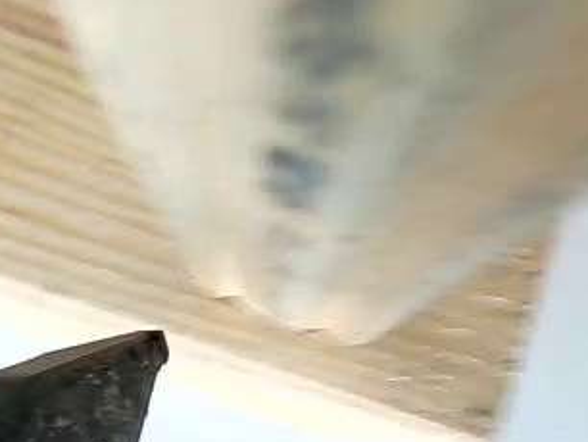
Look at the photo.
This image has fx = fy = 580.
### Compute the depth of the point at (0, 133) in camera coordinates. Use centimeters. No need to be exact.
15 cm

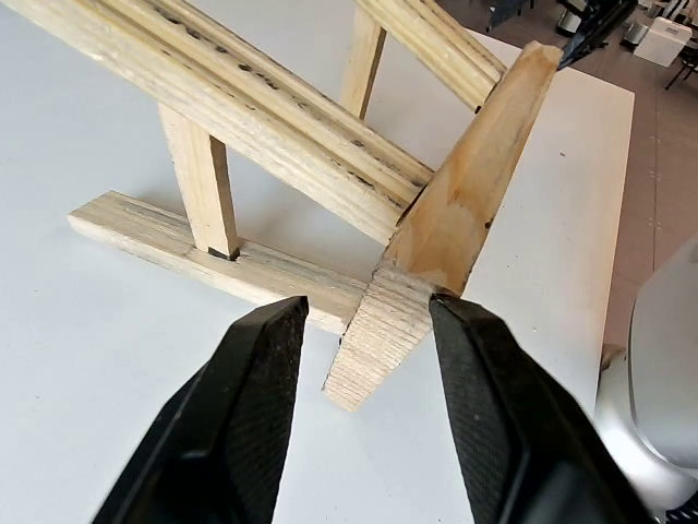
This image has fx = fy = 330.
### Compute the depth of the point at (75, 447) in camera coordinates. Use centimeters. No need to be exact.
17 cm

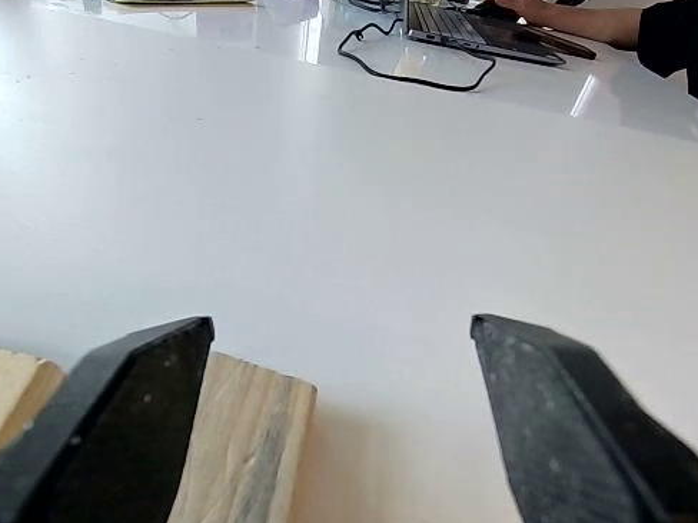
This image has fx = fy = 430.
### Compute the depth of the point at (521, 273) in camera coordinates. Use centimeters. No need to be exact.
22 cm

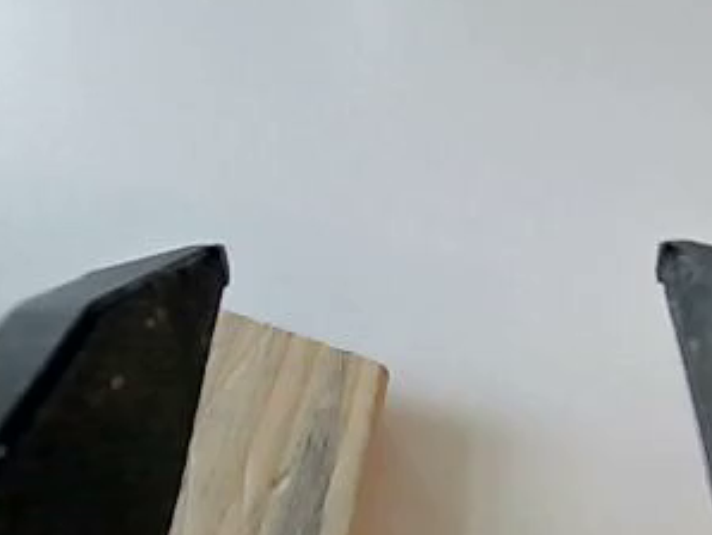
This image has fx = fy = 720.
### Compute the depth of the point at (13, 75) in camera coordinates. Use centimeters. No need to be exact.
22 cm

